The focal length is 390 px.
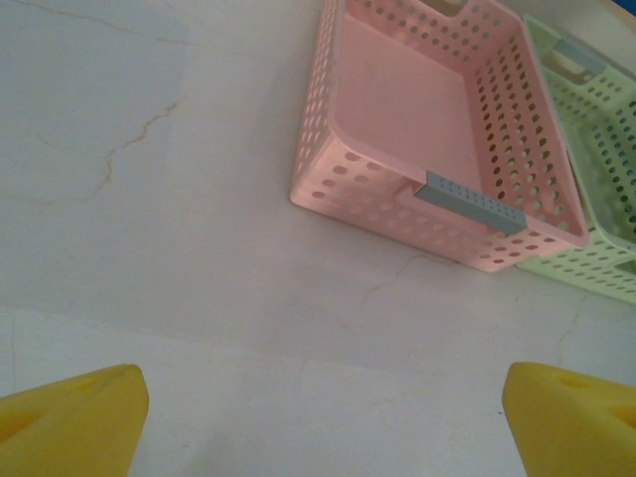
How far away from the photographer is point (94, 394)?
76mm

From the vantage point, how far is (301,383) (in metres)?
0.23

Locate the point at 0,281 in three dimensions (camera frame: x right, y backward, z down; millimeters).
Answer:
(-152, -185, 21)

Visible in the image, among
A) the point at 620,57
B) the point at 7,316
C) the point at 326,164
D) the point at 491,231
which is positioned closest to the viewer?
the point at 7,316

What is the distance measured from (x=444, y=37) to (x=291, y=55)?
19.2 cm

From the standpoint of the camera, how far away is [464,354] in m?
0.28

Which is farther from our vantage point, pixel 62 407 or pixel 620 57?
pixel 620 57

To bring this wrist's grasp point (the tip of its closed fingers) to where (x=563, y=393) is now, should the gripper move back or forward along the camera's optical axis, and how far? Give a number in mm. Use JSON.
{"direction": "back", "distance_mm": 20}

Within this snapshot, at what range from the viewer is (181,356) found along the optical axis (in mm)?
204

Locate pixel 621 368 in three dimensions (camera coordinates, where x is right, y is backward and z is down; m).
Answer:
(0.278, -0.356, 0.120)

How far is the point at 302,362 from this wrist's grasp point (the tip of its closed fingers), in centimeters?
14.3

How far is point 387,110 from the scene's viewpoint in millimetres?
371

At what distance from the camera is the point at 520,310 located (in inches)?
13.07

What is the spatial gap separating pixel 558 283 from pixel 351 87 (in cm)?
27.2

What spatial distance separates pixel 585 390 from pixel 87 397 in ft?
0.32

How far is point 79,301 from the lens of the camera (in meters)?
0.20

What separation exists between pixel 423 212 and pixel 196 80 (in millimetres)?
194

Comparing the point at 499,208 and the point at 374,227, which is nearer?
the point at 499,208

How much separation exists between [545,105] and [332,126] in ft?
0.80

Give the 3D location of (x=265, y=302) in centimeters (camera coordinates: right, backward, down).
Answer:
(-3.2, -23.8, 3.9)

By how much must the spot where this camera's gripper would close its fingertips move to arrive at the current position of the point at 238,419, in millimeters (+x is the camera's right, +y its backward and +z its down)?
(-43, -109, 60)

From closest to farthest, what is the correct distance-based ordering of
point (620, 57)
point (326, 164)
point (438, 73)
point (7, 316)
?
point (7, 316), point (326, 164), point (438, 73), point (620, 57)

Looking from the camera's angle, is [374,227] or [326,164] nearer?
[326,164]

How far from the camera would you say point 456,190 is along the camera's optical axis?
0.23 m

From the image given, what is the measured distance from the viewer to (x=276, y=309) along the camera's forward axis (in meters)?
0.24

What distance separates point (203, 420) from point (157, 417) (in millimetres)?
22

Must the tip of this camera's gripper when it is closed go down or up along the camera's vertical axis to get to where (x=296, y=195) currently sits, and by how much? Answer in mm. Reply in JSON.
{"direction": "up", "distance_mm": 64}
